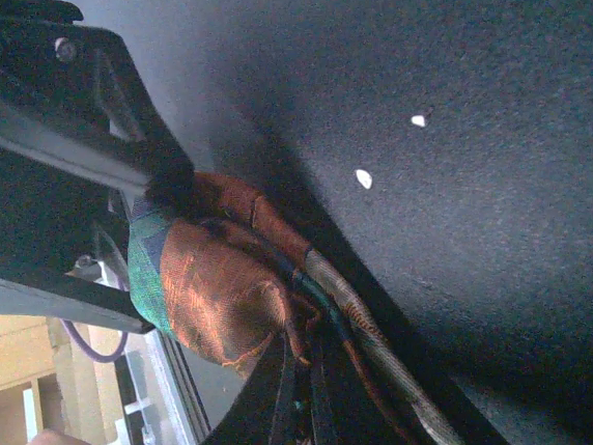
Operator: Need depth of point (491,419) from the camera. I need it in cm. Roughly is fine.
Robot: Roughly 6cm.
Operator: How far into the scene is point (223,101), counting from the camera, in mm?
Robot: That's 132mm.
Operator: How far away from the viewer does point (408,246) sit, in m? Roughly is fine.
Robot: Roughly 0.07m.
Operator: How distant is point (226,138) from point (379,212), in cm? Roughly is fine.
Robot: Roughly 8cm.
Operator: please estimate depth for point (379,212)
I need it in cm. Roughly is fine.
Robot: The depth is 8cm.
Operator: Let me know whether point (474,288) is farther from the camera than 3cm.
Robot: yes
